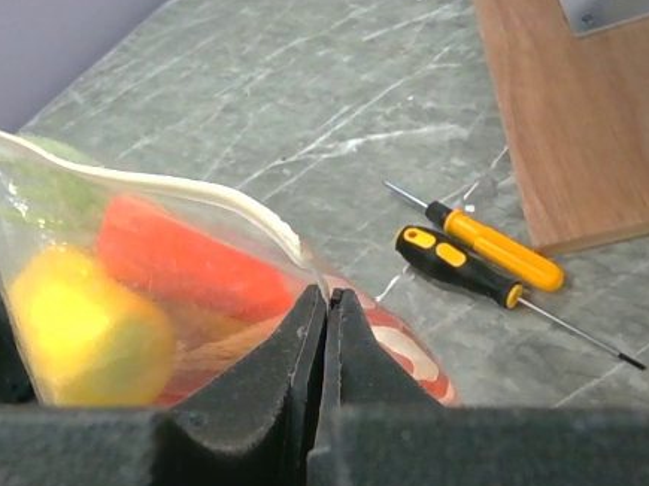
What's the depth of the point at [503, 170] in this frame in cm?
Roughly 43.1 cm
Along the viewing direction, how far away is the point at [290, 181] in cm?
Roughly 50.5 cm
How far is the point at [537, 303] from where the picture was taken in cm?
Roughly 36.6 cm
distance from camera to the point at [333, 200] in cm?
Roughly 47.6 cm
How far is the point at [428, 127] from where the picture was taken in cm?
Roughly 48.1 cm
